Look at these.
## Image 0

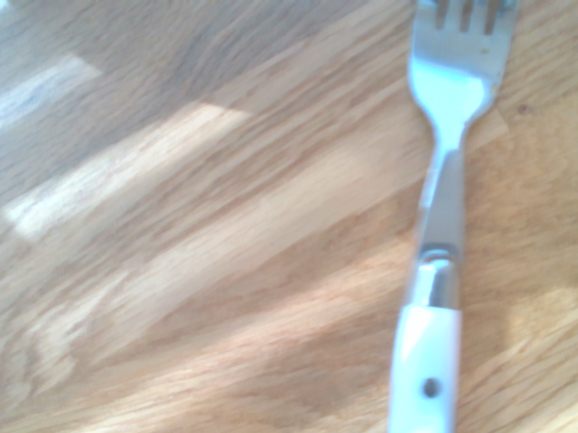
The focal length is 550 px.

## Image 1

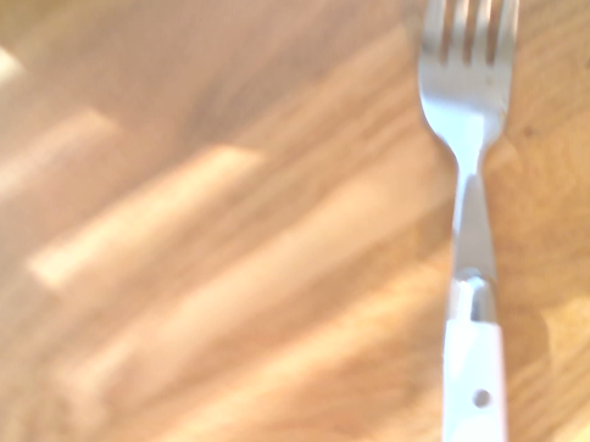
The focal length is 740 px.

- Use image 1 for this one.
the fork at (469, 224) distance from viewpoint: 199 mm
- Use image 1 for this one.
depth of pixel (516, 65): 205 mm
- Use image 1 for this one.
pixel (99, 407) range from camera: 189 mm
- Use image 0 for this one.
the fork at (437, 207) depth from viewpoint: 142 mm
